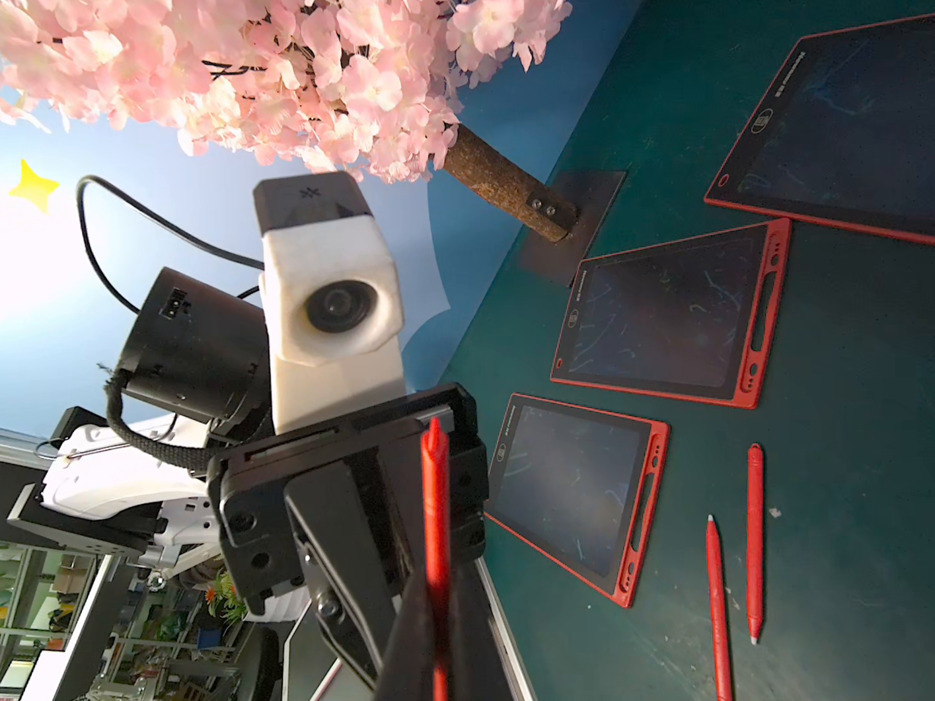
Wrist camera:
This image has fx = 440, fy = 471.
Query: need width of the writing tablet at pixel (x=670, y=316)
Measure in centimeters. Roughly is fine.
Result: 14cm
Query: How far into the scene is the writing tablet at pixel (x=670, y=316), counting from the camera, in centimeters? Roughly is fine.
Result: 41cm
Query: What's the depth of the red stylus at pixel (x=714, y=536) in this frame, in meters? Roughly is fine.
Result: 0.32m
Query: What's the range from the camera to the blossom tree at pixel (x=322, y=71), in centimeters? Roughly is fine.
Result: 38cm
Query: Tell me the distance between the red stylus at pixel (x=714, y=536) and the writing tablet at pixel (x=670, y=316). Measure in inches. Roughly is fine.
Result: 7in
